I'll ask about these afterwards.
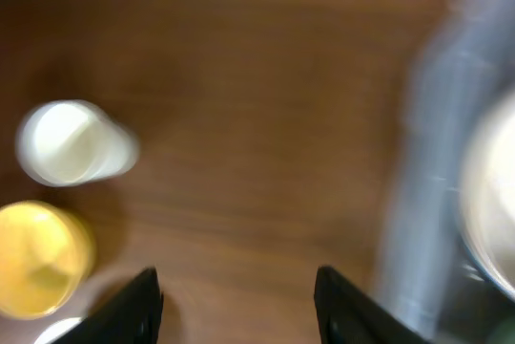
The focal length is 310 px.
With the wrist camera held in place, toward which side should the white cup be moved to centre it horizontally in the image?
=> right
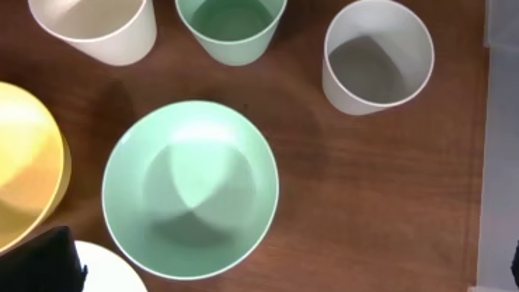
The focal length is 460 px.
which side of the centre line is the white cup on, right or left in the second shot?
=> right
